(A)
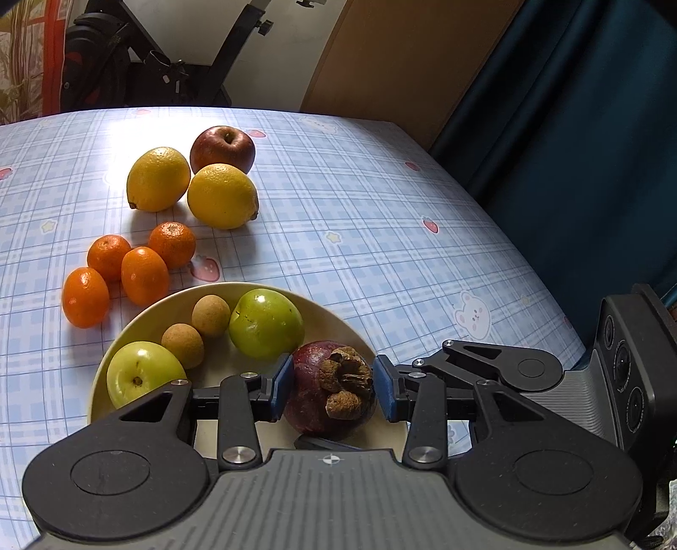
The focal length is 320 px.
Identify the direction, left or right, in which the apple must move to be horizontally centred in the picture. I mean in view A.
Right.
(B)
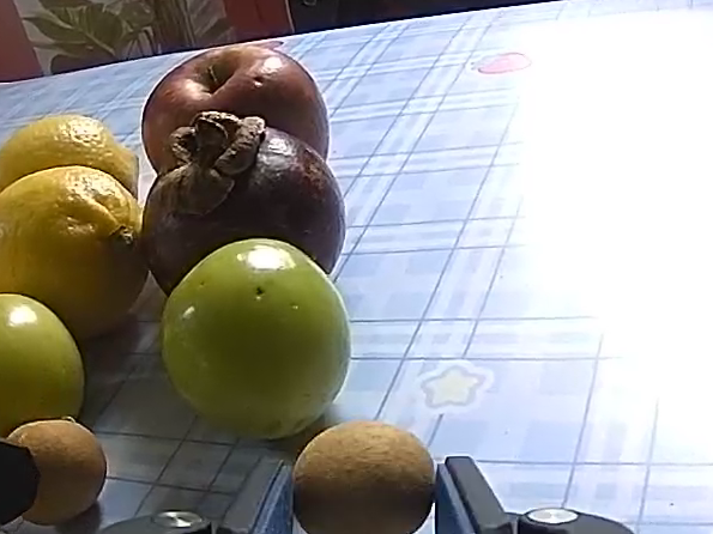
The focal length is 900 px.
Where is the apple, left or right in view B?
Left.
